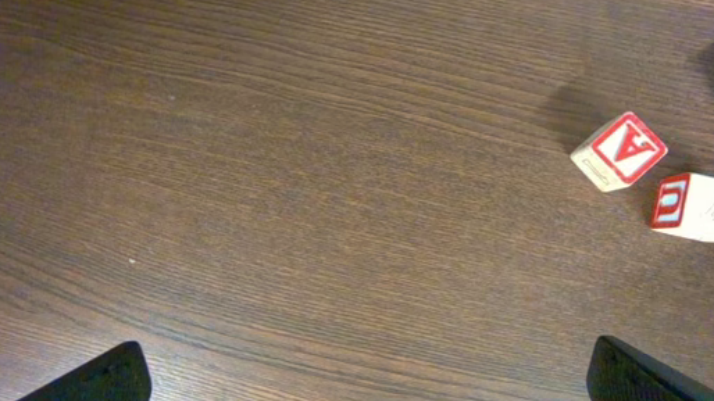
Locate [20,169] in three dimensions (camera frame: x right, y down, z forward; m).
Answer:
(-0.223, -0.020, 0.304)

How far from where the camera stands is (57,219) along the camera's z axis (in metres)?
0.298

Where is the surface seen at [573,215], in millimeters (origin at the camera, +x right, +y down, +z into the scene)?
(128, 9, 262)

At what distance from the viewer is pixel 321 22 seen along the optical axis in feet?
0.953

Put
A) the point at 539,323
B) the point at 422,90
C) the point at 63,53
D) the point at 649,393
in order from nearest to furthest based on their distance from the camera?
the point at 649,393 → the point at 539,323 → the point at 422,90 → the point at 63,53

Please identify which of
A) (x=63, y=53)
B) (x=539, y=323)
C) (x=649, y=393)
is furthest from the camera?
(x=63, y=53)

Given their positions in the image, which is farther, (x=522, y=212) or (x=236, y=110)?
(x=236, y=110)

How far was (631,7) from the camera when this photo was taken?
0.270 m

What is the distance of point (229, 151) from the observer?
0.289 metres

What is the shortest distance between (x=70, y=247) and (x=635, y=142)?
34.3 cm

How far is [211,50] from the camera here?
0.297m

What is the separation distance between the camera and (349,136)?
0.923 ft

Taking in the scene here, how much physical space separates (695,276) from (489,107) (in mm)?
154

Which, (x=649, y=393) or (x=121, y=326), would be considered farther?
(x=121, y=326)

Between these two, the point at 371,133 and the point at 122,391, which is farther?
the point at 371,133

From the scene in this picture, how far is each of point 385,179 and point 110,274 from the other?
0.606ft

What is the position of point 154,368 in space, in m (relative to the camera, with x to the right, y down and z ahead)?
(-0.125, 0.104, 0.281)

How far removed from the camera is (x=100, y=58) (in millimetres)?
305

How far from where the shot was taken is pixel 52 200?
11.79 inches

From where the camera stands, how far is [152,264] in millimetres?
288

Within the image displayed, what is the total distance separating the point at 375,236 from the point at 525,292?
0.094 m

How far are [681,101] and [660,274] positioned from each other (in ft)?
0.340

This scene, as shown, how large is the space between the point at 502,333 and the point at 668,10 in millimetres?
221
